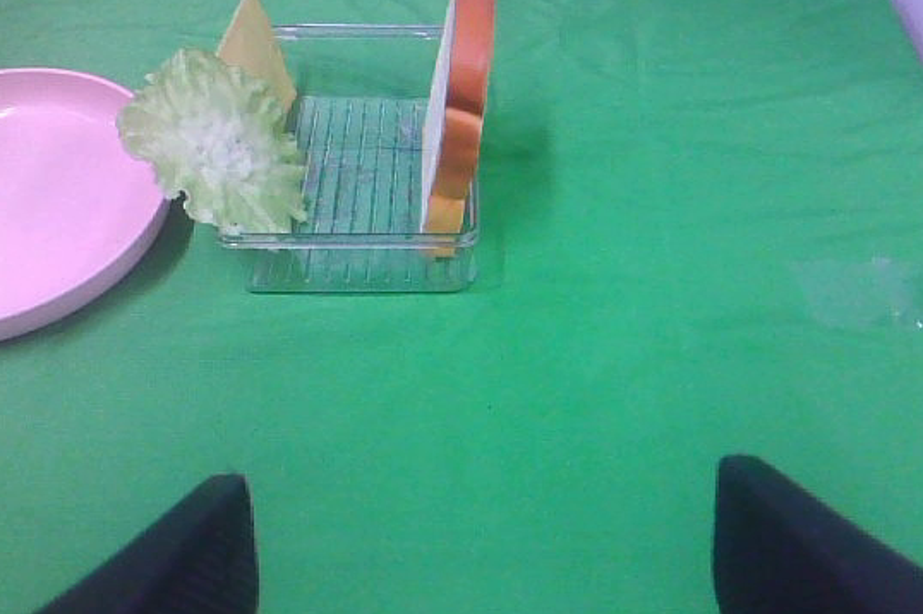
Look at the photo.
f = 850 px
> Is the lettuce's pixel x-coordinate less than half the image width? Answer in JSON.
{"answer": "yes"}
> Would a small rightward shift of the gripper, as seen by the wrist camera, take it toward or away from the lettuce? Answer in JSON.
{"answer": "away from"}
